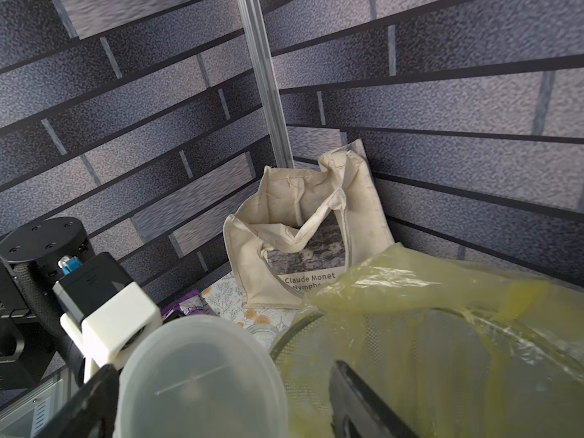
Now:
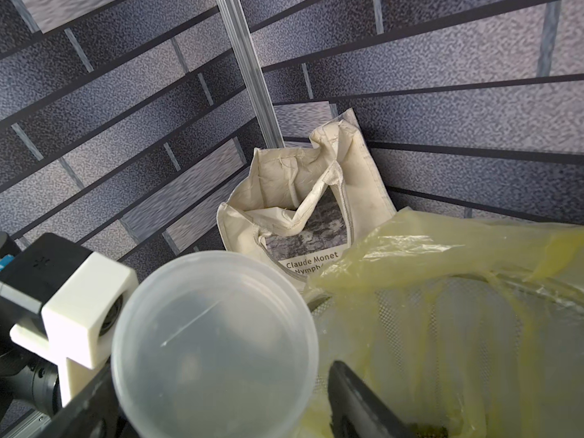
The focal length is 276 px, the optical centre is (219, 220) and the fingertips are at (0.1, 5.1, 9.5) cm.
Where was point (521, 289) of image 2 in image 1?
[491, 327]
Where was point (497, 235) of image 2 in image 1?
[469, 278]
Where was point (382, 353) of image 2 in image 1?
[366, 372]
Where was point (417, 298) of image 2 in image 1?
[401, 324]
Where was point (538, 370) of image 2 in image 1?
[502, 401]
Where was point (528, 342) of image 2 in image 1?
[495, 374]
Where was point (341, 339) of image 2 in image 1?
[330, 355]
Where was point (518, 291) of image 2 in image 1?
[489, 328]
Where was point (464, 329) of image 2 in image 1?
[442, 357]
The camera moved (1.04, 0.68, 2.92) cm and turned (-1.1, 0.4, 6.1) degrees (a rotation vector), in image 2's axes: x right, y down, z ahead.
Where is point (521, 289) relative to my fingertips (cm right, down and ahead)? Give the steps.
Match in image 1: (491, 327)
Lens distortion: small
With the camera's turn undone = (491, 327) rotated by (1.1, -0.4, -6.1) degrees = (495, 291)
Shift in x = 495 - 521 = -26 px
Pixels from centre = 495 - 219 = 276 px
Depth = (focal length · move right - pixels from centre · move ahead) / shift = (276 · 1.04 - 276 · 2.92) / (-26) = (287.04 - 805.92) / (-26) = -518.88 / (-26) = 20.0 cm
Right of the camera ≈ 21.9 cm
Down from the camera ≈ 4.6 cm
From the fingertips = (right, down, depth) - fingertips = (21.9, 4.6, 20.0) - (0.1, 5.1, 9.5) = (21.8, -0.5, 10.5) cm
If I closed now, would that point be between the fingertips? no
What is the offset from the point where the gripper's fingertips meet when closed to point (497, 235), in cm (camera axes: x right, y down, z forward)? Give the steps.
Match in image 1: (469, 278)
Lens distortion: small
With the camera's turn undone = (469, 278) rotated by (1.1, -0.4, -6.1) degrees = (469, 246)
Shift in x = 469 - 497 = -28 px
Pixels from centre = 469 - 219 = 250 px
Depth = (focal length · move right - pixels from centre · move ahead) / shift = (276 · 1.04 - 250 · 2.92) / (-28) = (287.04 - 730) / (-28) = -442.96 / (-28) = 15.8 cm
Right of the camera = (x - centre x) · depth / focal length = (497 - 219) · 15.8 / 276 = 15.9 cm
Down from the camera = (y - centre y) · depth / focal length = (235 - 220) · 15.8 / 276 = 0.9 cm
From the fingertips = (right, down, depth) - fingertips = (15.9, 0.9, 15.8) - (0.1, 5.1, 9.5) = (15.8, -4.2, 6.3) cm
If I closed now, would that point be between the fingertips? no
